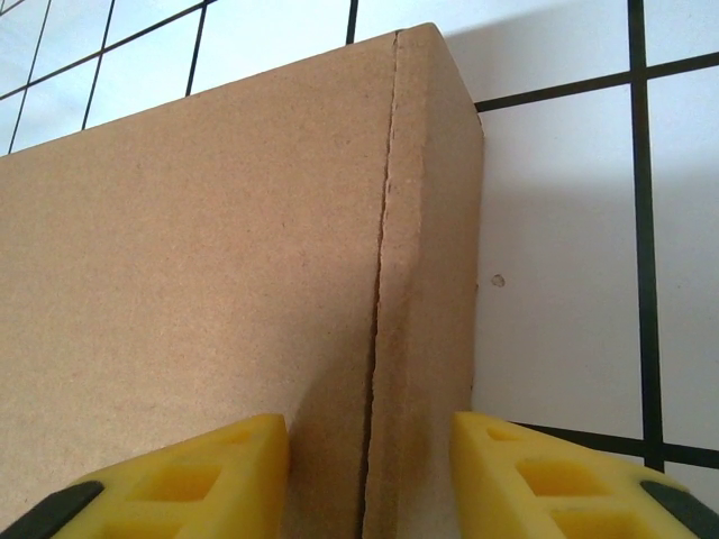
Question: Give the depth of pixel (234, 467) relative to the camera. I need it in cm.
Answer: 7.0

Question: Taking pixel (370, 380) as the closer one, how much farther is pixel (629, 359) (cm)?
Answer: 2.0

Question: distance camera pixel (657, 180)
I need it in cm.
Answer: 11.6

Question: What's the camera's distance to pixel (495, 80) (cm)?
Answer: 14.5

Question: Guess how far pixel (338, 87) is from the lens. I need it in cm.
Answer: 11.1

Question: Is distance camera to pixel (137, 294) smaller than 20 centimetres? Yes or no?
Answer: yes

